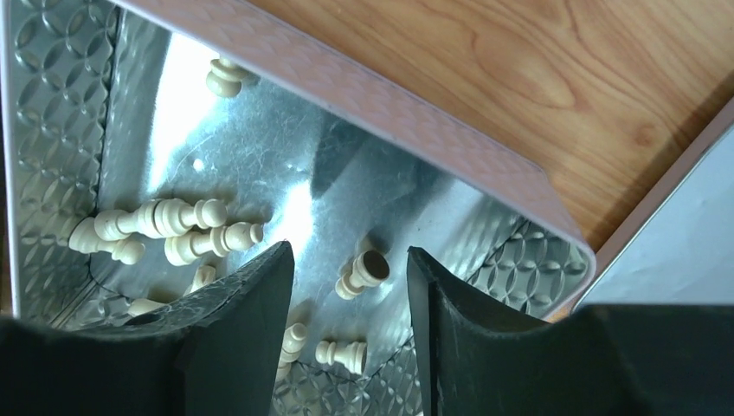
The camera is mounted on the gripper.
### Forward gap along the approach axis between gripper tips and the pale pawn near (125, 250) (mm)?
Estimated 10 mm.

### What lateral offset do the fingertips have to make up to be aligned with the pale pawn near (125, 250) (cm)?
Just about 10.2 cm left.

